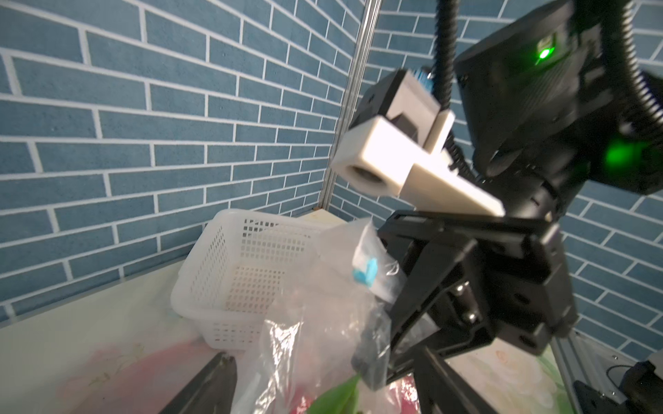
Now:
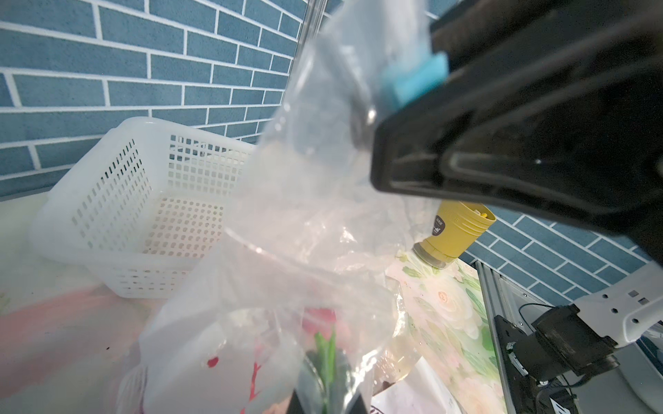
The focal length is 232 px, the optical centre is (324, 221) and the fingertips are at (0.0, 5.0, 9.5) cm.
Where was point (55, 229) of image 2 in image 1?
[182, 296]
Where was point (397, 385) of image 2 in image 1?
out of view
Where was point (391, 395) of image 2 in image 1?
out of view
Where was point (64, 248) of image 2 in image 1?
[189, 308]
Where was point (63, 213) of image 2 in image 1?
[186, 285]
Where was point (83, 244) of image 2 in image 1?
[194, 306]
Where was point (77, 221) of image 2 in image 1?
[192, 289]
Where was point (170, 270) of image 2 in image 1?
[249, 324]
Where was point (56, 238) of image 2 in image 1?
[183, 302]
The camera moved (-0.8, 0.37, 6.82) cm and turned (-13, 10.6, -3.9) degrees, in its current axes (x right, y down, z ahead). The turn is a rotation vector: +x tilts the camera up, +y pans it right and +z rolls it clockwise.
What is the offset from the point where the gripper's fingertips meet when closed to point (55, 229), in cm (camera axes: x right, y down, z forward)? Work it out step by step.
Same point in image 1: (182, 296)
Lens distortion: small
Without the rotation = (182, 296) rotated by (13, -10.6, 3.9) degrees = (120, 235)
Disparity in x = 120 − 55 = 65 px
Pixels from centre = 120 − 324 = -204 px
Depth = (focal length × move right − pixels from centre × move ahead) ÷ disparity = (232 × (-0.8) − (-204) × 6.82) ÷ 65 = (-185.6 − (-1391.28)) ÷ 65 = 1205.68 ÷ 65 = 18.5 cm
Right of the camera = (x − centre x) × depth ÷ focal length = (55 − 324) × 18.5 ÷ 232 = -21.5 cm
Down from the camera = (y − centre y) × depth ÷ focal length = (229 − 221) × 18.5 ÷ 232 = 0.6 cm
Offset = (right, down, depth) − fingertips = (-21.5, 0.6, 18.5) − (0.0, 5.0, 9.5) = (-21.5, -4.4, 9.0) cm
Between the fingers? no
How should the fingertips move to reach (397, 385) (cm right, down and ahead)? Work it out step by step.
Same point in image 1: out of view, so can't triangulate
Depth by eye ≈ 29.8 cm
Right of the camera ≈ 9.4 cm
Down from the camera ≈ 19.7 cm
Offset = (right, down, depth) − fingertips = (9.4, 19.7, 29.8) − (0.0, 5.0, 9.5) = (9.4, 14.7, 20.3) cm
Between the fingers? no
